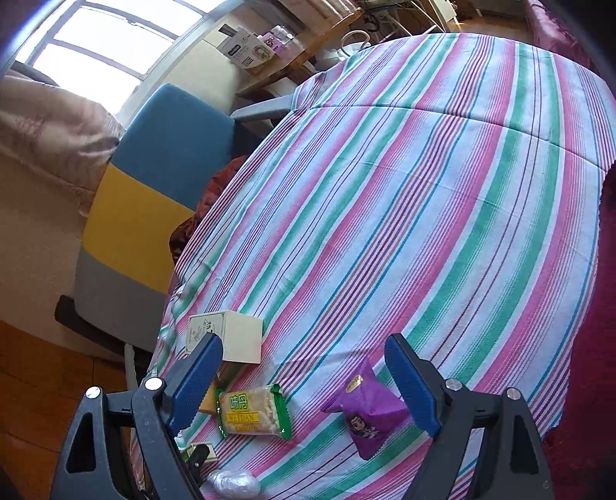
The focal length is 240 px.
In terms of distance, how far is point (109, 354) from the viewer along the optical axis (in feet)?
3.711

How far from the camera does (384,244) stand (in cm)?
19.3

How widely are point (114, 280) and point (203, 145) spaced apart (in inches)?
26.41

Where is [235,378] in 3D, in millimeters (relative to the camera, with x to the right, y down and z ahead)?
(-84, 136, 262)

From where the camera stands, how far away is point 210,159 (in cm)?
75.6

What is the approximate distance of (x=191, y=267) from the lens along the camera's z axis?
1.309 feet

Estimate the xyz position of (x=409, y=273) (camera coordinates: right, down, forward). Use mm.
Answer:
(82, 3, 169)

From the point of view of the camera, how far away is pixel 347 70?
0.338 m

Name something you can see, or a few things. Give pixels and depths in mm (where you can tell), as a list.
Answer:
- purple packet (367, 407): 122 mm
- cream carton (231, 335): 223 mm
- green box (210, 452): 236 mm
- snack pack (251, 413): 197 mm
- silver wrapped ball (233, 482)

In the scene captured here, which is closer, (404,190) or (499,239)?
(499,239)

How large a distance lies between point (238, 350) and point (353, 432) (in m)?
0.143

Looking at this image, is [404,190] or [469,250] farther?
[404,190]

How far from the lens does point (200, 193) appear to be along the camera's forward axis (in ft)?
2.610

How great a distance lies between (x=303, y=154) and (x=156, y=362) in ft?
1.925

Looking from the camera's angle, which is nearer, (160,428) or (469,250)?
(160,428)

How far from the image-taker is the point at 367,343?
17.3cm

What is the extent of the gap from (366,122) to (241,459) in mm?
445

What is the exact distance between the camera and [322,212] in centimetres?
25.4
